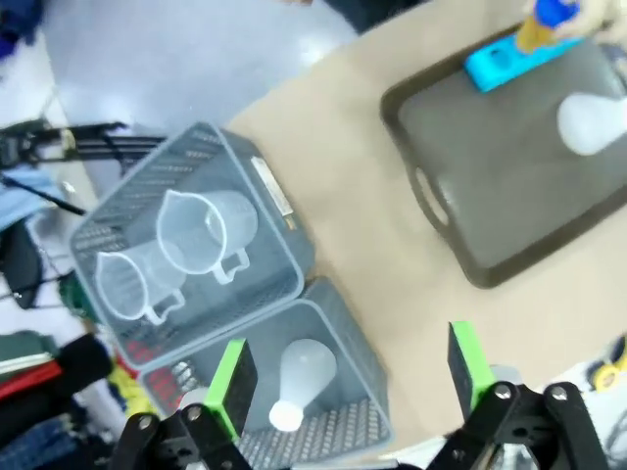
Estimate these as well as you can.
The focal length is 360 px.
The range from the camera to the blue rack at pixel (501, 64) is 345 millimeters.
The image puts the translucent white conical flask at pixel (591, 123) at a depth of 317 millimeters.
The distance separating the blue rack at pixel (501, 64) and the spot at pixel (170, 444) is roughly 455 millimeters.
From the viewpoint of this photo, the dark tray at pixel (490, 186) is 426 millimeters away.
